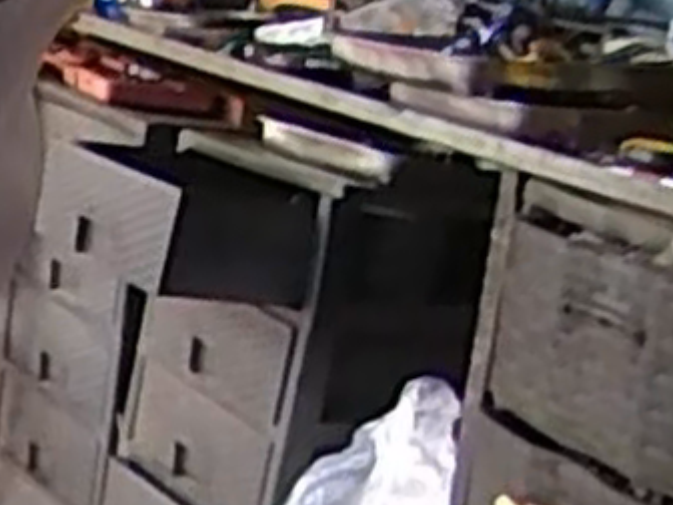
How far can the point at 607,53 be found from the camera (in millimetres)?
1786

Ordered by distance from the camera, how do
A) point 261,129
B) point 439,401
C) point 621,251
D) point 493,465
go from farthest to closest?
1. point 261,129
2. point 439,401
3. point 493,465
4. point 621,251

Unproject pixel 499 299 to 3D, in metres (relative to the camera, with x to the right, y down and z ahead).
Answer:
(0.168, 0.048, 1.602)

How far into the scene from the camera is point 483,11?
1.826 meters

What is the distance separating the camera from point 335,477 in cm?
182.5

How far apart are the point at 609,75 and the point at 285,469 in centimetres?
61.1

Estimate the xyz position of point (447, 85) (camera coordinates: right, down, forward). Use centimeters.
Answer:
(11.7, -17.7, 161.0)

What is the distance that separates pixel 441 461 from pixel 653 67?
19.90 inches

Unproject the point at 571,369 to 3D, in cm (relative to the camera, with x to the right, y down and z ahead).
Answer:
(22.3, 11.1, 148.5)

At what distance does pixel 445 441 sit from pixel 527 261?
0.947ft

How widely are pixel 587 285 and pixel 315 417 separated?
50.3 cm

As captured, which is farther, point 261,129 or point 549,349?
point 261,129

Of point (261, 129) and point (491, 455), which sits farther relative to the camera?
point (261, 129)

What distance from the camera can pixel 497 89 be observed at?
159.3 cm

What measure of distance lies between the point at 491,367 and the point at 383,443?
0.251 m

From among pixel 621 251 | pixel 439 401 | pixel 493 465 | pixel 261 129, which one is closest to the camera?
pixel 621 251

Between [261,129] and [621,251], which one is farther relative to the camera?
[261,129]

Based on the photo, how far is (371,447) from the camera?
1806 millimetres

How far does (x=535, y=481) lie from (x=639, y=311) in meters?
0.231

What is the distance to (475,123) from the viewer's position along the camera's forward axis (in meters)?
1.582

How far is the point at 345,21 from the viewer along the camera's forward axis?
214.4 cm

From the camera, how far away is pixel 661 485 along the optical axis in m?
1.411

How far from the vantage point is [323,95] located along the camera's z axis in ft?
6.184
